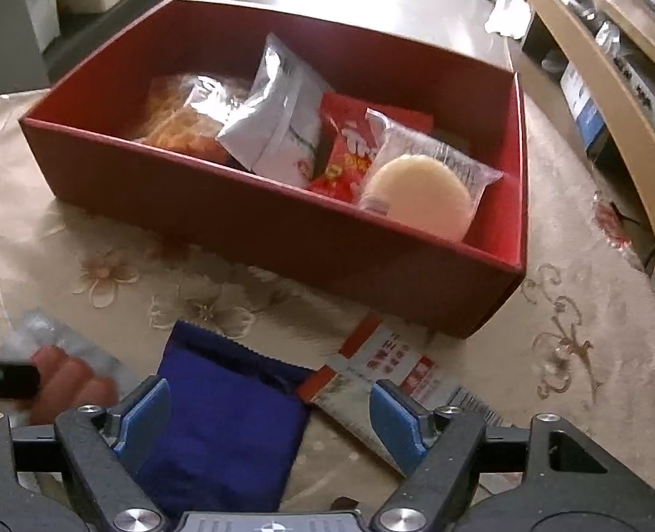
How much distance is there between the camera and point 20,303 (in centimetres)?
21.8

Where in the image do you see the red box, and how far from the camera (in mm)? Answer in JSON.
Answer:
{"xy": [274, 227], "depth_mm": 214}

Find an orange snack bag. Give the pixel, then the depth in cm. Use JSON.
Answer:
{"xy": [184, 118], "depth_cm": 25.2}

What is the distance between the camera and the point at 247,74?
1.123 ft

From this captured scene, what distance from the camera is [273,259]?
0.238 metres

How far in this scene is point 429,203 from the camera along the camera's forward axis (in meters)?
0.226

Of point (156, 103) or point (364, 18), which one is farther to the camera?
point (364, 18)

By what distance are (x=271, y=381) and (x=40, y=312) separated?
0.455 feet

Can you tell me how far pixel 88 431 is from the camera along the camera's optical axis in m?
0.075

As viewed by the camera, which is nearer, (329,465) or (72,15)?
(329,465)

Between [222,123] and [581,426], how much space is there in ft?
0.905

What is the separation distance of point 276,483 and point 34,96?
0.373 meters

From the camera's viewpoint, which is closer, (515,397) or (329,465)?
(329,465)

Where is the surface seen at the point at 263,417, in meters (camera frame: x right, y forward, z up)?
(-0.030, 0.205, -0.072)

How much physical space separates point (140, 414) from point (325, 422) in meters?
0.128

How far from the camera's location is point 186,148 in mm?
248

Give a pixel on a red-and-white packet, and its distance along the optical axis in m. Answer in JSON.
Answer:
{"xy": [388, 359], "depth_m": 0.222}

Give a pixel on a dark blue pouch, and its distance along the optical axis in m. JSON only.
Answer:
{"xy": [226, 420], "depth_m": 0.201}

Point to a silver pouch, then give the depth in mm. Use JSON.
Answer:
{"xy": [274, 125], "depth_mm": 257}

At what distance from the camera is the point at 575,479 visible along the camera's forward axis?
0.062 m

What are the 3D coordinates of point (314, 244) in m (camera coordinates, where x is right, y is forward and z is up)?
(-0.006, 0.215, 0.010)

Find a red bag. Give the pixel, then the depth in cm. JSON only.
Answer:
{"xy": [346, 149], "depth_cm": 27.2}

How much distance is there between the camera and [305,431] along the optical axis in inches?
8.08
